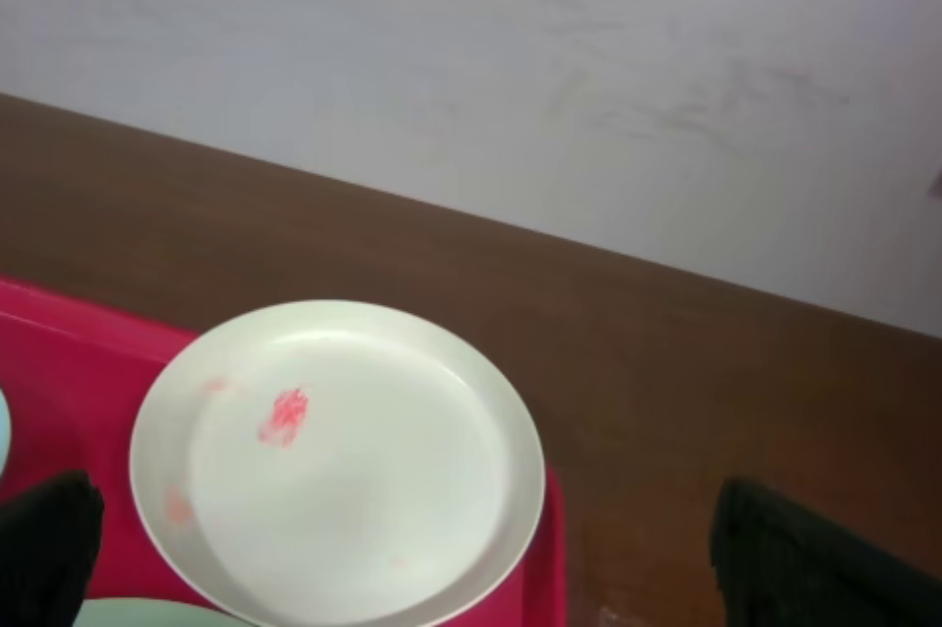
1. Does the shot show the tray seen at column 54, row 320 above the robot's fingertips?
Yes.
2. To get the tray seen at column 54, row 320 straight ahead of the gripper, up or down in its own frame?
Down.
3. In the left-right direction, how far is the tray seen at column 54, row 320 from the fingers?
20.1 centimeters left.
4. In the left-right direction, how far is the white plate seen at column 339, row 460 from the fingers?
3.1 centimeters left.
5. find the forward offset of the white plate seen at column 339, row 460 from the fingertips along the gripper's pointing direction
17.0 centimeters.
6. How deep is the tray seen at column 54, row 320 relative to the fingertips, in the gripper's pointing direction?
24.6 centimeters.
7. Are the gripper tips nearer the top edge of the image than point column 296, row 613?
Yes.
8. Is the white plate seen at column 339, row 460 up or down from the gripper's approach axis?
Down.
